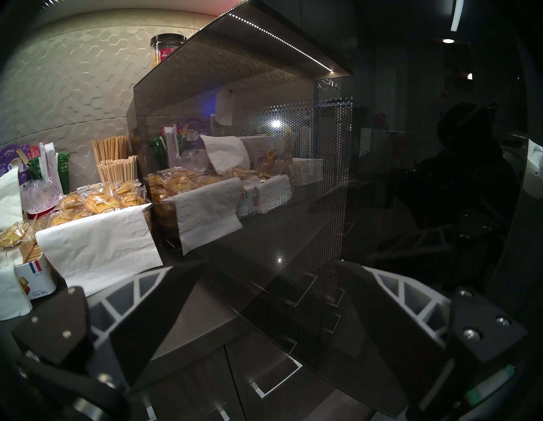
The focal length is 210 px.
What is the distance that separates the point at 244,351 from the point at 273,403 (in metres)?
0.271

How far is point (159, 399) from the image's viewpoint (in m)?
0.225

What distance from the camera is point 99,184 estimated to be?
39.6 cm

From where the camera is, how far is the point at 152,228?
38.7 centimetres

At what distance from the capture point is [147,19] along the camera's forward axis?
0.511 m

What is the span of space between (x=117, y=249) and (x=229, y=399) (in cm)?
32.8

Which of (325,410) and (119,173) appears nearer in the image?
(119,173)

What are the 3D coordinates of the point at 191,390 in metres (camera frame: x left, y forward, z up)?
(0.114, 0.255, -0.264)

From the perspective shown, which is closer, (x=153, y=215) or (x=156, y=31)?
(x=153, y=215)

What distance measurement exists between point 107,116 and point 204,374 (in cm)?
71.1

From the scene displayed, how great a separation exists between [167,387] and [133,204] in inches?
11.89

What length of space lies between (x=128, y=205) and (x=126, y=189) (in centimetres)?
7.9

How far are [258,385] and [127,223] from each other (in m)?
0.381

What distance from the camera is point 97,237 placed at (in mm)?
281

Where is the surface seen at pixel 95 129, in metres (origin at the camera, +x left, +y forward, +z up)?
(0.521, 0.533, 0.241)

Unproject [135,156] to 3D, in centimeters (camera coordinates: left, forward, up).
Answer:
(34.5, 49.7, 13.6)

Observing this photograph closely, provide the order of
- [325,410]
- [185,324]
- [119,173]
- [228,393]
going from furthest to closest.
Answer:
[325,410]
[119,173]
[228,393]
[185,324]

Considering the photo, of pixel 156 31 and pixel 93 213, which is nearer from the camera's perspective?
pixel 93 213

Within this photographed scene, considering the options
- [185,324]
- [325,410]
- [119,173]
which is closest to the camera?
[185,324]

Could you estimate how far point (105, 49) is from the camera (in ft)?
1.547

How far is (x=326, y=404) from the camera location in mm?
704

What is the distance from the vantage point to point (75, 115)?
484mm

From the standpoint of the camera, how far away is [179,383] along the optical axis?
0.237 m
